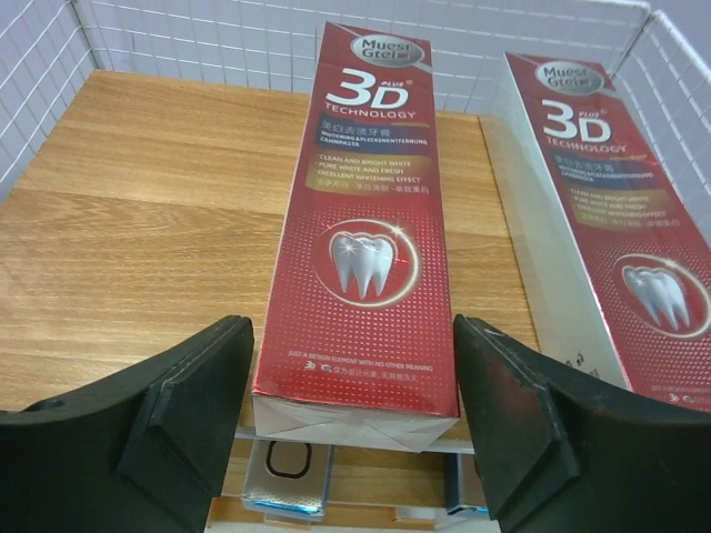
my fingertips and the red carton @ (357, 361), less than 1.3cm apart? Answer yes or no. No.
